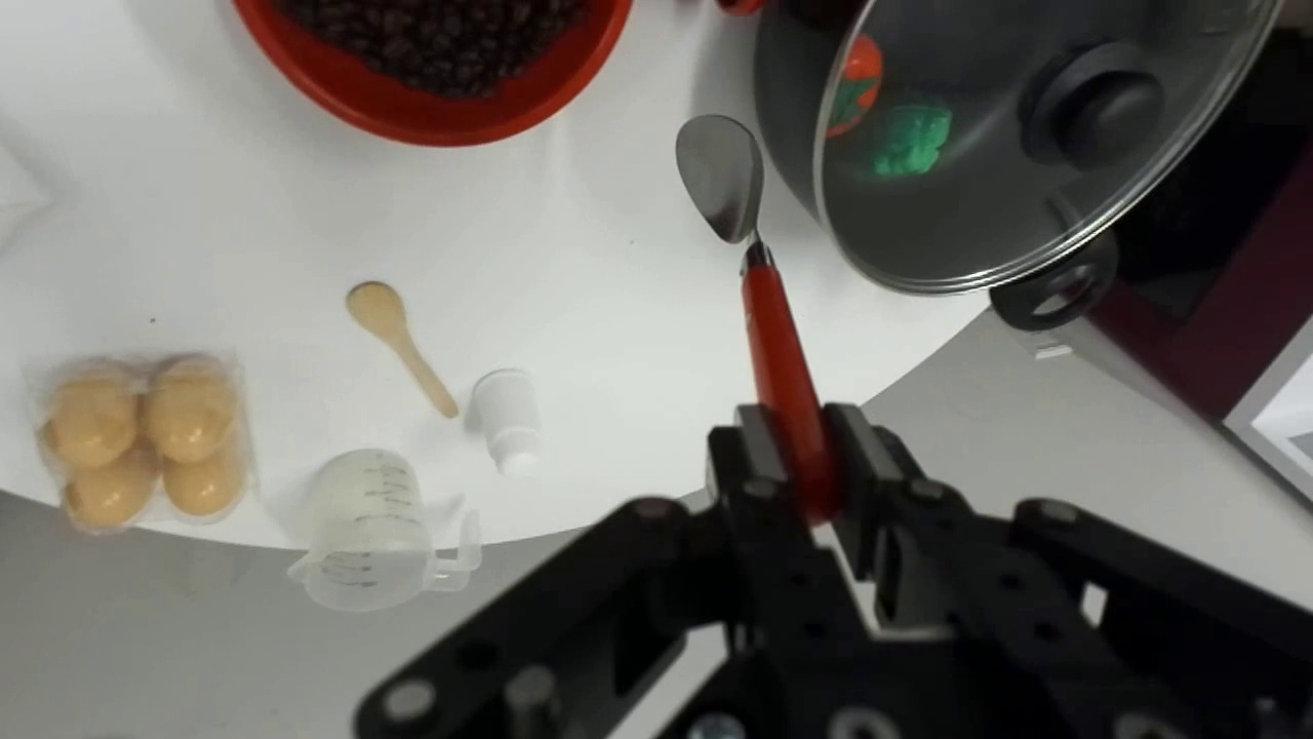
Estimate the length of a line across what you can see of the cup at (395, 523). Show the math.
Real size ≈ 10.0 cm
Opposite edges: (372, 610), (411, 467)
Size in the image = √((411 - 372)² + (610 - 467)²) = 148 px
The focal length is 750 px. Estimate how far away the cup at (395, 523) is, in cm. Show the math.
Distance = focal length × real size / size in the image = 750 × 10.0 / 148 = 50.7 cm
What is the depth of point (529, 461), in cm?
50.2
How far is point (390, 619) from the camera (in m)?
0.778
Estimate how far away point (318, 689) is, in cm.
73.1
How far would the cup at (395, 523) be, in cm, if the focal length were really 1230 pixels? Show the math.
Distance = focal length × real size / size in the image = 1230 × 10.0 / 148 = 83.1 cm
